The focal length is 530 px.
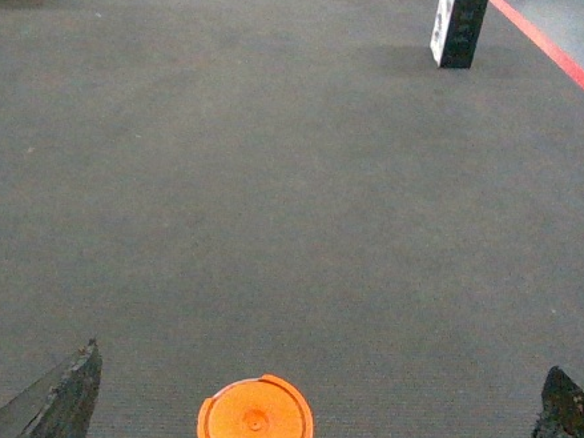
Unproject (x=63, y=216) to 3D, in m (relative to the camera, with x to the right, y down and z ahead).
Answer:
(-0.184, -0.002, 0.418)

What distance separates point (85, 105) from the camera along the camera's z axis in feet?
1.895

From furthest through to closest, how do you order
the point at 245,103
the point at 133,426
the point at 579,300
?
the point at 245,103
the point at 579,300
the point at 133,426

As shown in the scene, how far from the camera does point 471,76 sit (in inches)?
27.55

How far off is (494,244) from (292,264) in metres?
0.162

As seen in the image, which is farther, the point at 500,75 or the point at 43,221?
the point at 500,75

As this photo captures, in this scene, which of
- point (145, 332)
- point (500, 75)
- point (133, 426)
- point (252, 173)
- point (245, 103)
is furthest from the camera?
point (500, 75)

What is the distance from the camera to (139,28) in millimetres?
784

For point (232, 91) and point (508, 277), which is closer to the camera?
point (508, 277)

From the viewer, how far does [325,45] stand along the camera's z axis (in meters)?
0.759

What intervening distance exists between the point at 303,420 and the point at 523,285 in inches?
9.81

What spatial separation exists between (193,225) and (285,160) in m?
0.130

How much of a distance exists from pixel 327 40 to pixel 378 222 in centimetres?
42.7

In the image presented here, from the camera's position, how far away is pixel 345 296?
1.208 feet

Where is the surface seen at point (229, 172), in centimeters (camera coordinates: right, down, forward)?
(-5.7, -4.2, 48.5)

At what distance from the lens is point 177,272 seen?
0.374 meters

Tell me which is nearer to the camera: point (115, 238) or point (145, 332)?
point (145, 332)

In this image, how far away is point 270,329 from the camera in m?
0.339

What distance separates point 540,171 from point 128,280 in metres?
0.392

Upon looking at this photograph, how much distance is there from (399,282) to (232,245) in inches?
4.92

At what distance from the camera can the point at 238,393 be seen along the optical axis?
210 millimetres

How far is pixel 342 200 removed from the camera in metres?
0.460

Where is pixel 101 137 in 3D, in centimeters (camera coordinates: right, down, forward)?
(-18.9, -8.0, 52.2)
